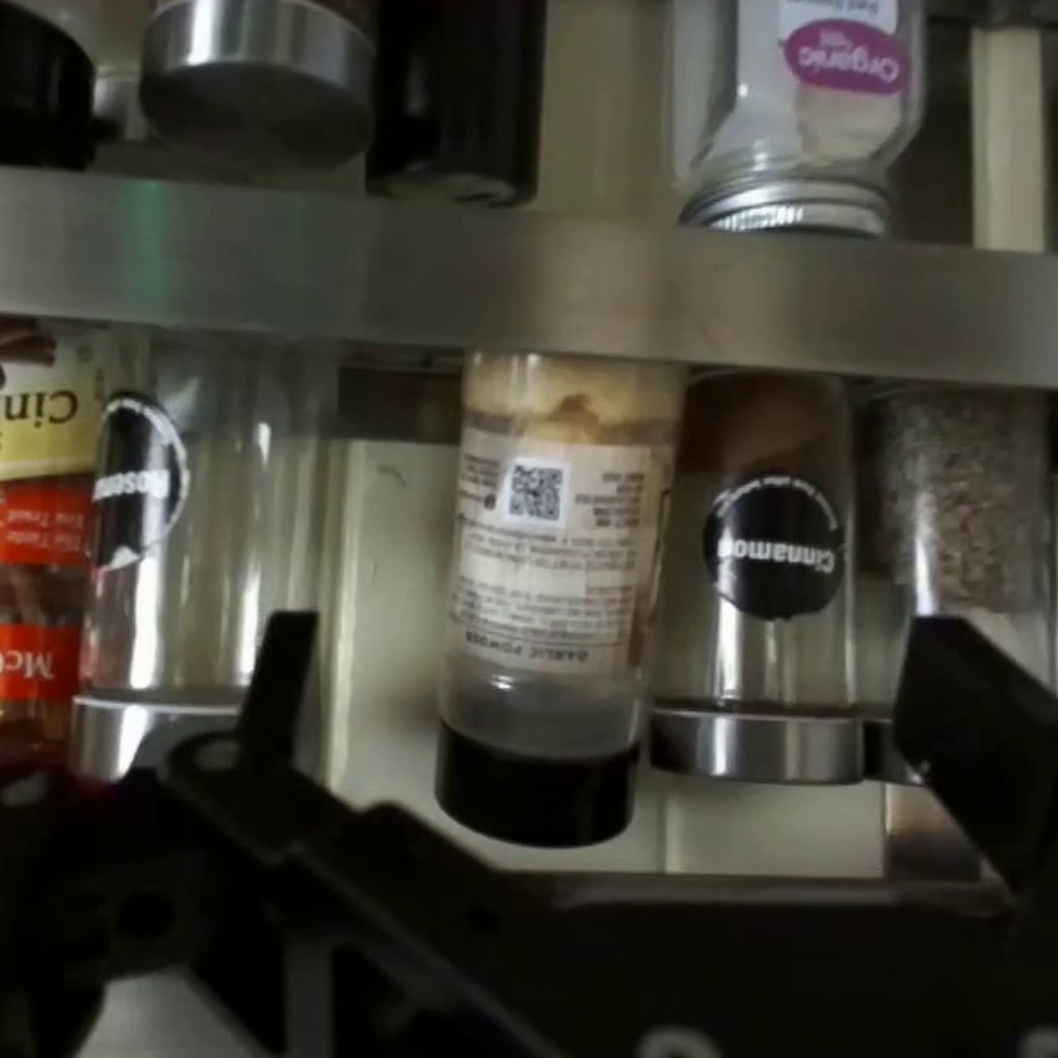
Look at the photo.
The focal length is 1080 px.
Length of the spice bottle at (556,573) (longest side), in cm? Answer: 8.4 centimeters
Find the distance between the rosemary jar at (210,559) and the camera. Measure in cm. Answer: 18.6 centimeters
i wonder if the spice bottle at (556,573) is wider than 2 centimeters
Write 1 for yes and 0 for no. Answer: 1
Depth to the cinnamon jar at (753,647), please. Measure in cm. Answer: 22.5 centimeters
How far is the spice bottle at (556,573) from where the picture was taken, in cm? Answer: 18.3 centimeters
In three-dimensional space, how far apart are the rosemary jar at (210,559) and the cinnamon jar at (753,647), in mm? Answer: 115 millimeters
